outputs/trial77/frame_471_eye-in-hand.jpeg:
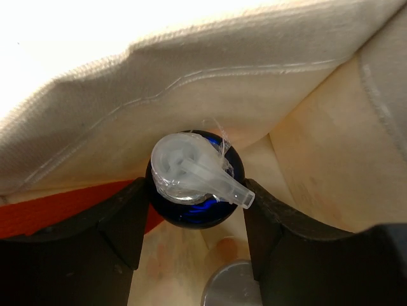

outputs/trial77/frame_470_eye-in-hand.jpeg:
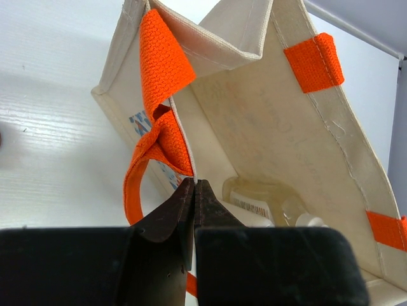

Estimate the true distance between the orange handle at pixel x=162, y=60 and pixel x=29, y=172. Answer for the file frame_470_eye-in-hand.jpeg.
11.2 inches

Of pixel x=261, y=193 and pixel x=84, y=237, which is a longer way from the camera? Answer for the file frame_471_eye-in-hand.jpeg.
pixel x=261, y=193

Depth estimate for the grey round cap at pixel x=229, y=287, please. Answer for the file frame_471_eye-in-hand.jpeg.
5.0 inches

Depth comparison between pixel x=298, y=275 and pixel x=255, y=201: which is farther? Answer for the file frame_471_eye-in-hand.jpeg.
pixel x=255, y=201

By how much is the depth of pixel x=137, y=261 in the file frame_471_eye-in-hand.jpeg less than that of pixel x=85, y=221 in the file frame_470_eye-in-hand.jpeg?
8.6 inches

